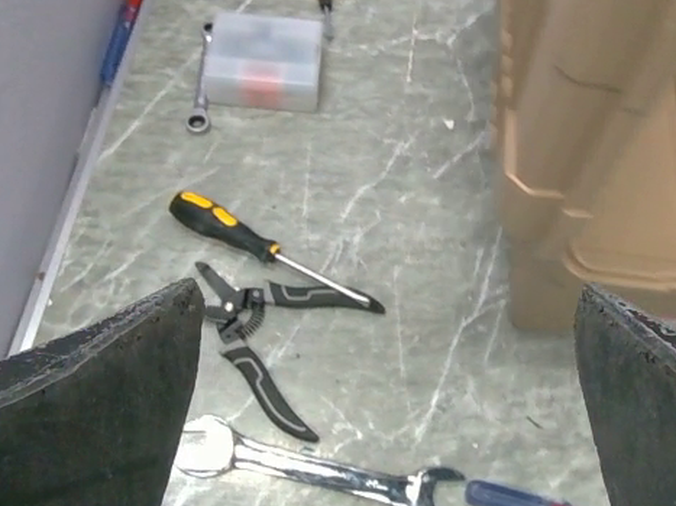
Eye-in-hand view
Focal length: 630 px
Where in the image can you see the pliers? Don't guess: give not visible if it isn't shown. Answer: (264, 388)
